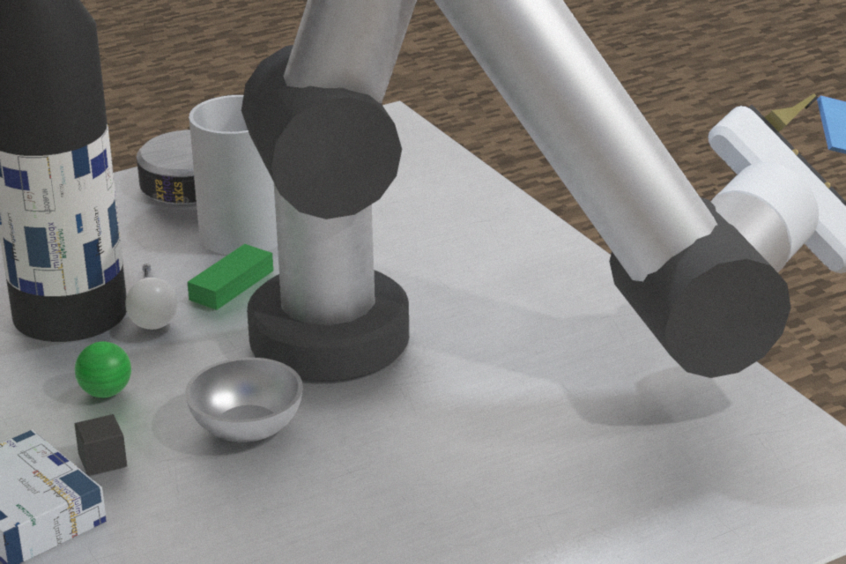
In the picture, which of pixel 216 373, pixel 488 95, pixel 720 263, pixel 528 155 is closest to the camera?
pixel 720 263

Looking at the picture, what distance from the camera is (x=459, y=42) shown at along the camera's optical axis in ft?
11.66

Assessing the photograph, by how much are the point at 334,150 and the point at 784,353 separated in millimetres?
1467

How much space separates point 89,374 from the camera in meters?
1.28

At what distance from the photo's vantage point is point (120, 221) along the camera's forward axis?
1532 millimetres

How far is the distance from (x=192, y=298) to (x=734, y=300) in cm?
43.7

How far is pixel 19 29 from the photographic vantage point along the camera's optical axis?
1.25 metres

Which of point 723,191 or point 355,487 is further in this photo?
point 723,191

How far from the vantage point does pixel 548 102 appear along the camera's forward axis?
1.20m

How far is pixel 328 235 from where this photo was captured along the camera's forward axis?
4.200ft

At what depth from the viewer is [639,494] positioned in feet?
3.92

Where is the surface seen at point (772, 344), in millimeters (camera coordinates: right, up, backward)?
(236, -42, -1236)

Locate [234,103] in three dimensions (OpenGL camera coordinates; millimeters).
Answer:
(-153, 145, -1486)

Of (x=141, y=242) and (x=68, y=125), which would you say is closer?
(x=68, y=125)

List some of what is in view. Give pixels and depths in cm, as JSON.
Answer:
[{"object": "ball", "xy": [152, 303], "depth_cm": 135.8}]

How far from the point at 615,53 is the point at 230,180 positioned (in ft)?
7.06

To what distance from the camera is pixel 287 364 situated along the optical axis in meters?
1.31

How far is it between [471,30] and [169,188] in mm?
431
